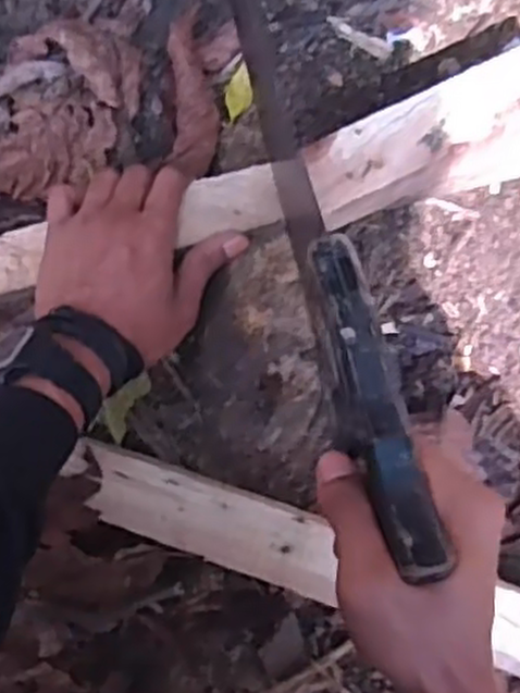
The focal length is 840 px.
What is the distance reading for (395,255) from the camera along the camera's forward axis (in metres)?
0.63

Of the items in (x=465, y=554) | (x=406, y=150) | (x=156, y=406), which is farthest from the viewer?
(x=156, y=406)

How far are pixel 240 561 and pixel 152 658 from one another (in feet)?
0.32

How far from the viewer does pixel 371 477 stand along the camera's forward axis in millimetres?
382

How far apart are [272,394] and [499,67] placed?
0.26m

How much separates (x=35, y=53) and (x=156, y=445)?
0.987 feet

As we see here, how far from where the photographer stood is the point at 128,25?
0.65m

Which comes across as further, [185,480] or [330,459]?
[185,480]

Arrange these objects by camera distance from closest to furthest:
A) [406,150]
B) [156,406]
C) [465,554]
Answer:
1. [465,554]
2. [406,150]
3. [156,406]

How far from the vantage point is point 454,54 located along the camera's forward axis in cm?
68.3

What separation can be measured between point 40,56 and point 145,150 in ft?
0.33

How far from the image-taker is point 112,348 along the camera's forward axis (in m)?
0.49

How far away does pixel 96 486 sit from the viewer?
0.57 m

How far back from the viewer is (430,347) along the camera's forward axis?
25.26 inches

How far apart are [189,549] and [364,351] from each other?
25.3 cm

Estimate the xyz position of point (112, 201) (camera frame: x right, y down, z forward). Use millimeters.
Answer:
(-95, -92, 539)

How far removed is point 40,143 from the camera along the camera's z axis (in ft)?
2.03

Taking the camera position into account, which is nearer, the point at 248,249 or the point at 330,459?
the point at 330,459

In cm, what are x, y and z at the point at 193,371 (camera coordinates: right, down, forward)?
(-5.0, 1.9, 61.4)

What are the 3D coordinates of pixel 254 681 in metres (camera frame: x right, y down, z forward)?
(-0.004, 0.246, 0.600)

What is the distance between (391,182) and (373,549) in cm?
25.3

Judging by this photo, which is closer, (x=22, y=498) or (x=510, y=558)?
(x=22, y=498)

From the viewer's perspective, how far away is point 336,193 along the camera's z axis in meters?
0.52
